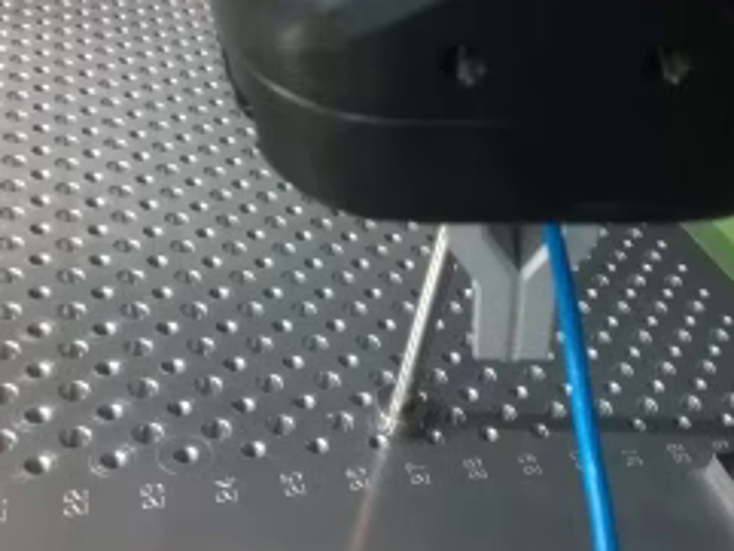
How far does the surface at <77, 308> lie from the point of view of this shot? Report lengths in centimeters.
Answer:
33 cm.
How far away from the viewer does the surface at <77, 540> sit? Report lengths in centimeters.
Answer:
25 cm.
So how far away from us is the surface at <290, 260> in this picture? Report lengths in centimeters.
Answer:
37 cm.
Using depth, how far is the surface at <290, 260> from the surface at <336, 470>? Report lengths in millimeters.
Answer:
113 mm.
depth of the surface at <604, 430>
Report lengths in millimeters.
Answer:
324 mm.
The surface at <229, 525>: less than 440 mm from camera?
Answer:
Yes.
